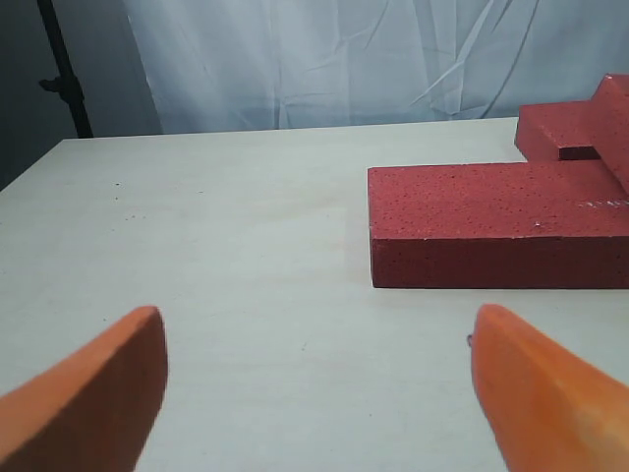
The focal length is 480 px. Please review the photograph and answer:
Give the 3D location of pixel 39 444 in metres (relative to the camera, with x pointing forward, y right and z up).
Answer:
(0.068, -0.038, -0.032)

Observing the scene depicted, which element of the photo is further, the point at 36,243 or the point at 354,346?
the point at 36,243

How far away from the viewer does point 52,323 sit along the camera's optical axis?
407 mm

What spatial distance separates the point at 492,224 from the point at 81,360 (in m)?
0.34

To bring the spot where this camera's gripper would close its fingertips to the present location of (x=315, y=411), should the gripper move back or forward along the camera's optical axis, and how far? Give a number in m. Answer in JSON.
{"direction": "forward", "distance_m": 0.195}

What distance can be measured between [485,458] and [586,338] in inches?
4.97

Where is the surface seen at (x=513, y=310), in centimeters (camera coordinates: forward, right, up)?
(38.0, 15.7, -7.5)

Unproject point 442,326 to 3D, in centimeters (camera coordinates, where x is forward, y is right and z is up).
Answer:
(36.5, 9.8, -8.5)

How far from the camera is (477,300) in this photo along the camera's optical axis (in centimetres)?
39.3

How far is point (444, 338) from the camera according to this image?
355 millimetres

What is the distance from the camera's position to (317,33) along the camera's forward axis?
2.369ft

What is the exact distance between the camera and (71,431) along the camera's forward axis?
77 millimetres

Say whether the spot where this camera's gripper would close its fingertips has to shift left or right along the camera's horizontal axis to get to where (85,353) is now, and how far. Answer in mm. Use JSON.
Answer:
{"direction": "left", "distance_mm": 44}

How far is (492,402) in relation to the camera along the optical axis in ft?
0.36

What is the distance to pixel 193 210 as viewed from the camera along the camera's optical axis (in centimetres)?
54.5

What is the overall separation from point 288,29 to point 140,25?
22.7cm

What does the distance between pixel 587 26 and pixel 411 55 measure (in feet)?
0.81

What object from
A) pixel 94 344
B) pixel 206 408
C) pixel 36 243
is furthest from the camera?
pixel 36 243

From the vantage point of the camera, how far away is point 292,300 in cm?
40.6

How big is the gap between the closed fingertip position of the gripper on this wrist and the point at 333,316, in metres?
0.27

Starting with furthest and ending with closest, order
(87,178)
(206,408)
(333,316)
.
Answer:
1. (87,178)
2. (333,316)
3. (206,408)

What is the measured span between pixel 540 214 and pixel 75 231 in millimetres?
460

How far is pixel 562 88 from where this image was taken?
0.74m

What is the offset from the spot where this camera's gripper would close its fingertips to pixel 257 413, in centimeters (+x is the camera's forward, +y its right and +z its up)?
(19.8, -3.7, -9.8)

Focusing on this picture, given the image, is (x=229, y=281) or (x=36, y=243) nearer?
(x=229, y=281)

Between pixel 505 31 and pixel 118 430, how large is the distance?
2.467ft

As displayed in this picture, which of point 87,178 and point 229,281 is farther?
point 87,178
